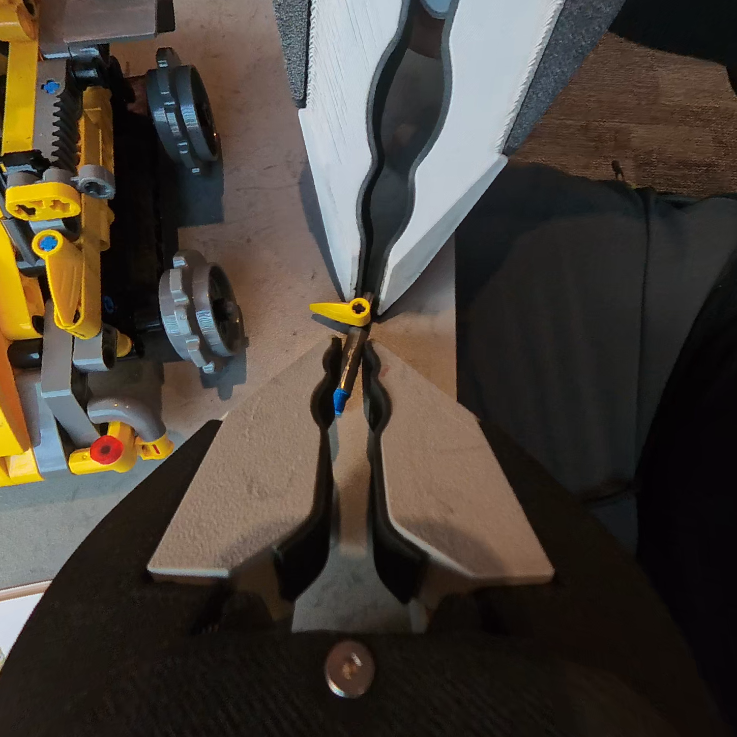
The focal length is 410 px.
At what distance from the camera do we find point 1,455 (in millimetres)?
109

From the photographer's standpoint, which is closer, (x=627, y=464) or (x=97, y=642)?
(x=97, y=642)

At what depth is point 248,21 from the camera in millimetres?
196

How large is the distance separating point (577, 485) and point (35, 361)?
0.265 metres

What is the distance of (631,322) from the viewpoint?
0.258 m

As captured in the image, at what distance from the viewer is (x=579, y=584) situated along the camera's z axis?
0.206 ft

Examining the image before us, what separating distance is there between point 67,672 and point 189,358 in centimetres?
9.2

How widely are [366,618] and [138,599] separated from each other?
0.092m

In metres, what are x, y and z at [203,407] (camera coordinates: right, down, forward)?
(-0.060, 0.015, 0.146)

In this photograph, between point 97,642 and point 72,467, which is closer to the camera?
point 97,642

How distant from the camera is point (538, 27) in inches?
4.17

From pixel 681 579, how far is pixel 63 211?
0.284 m

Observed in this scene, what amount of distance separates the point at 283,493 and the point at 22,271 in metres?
0.096

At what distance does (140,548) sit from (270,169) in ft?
0.517

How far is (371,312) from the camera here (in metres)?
0.156

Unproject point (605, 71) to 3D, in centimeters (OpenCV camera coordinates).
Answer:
(60.6, -75.8, 110.6)

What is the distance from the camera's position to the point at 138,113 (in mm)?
150

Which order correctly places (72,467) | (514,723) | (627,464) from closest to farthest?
(514,723)
(72,467)
(627,464)

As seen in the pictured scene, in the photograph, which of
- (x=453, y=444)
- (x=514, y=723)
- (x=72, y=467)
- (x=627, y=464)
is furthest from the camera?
(x=627, y=464)

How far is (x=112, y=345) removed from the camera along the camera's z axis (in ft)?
0.379

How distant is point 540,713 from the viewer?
0.046 m

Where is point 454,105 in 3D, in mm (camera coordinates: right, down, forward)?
(23, -72, 116)
